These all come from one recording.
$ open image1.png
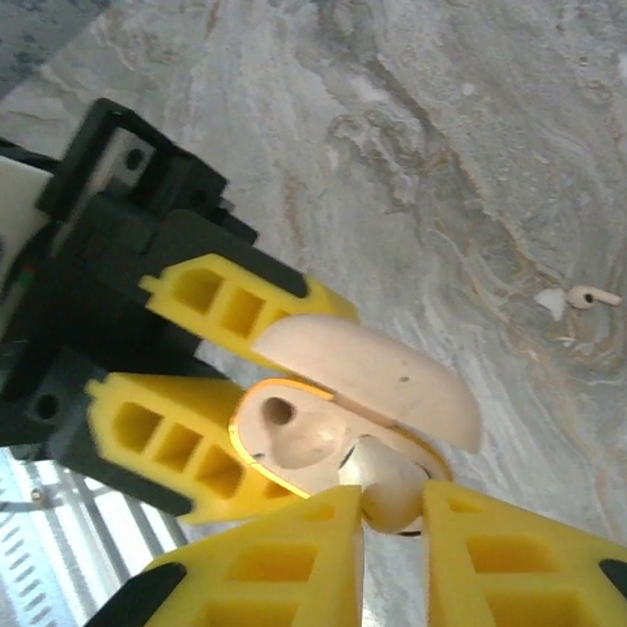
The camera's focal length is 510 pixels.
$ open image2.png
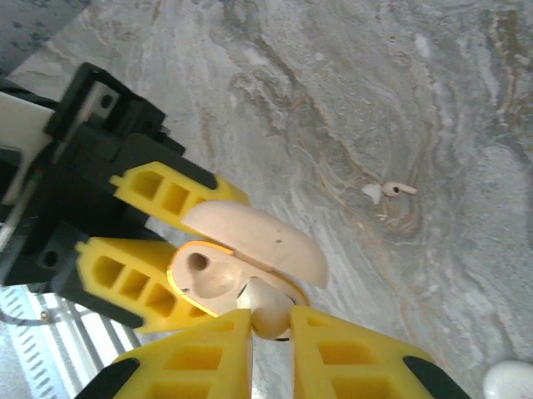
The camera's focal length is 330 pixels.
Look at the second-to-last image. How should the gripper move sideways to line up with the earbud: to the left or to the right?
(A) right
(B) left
A
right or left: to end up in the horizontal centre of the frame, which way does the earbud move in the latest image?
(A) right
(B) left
B
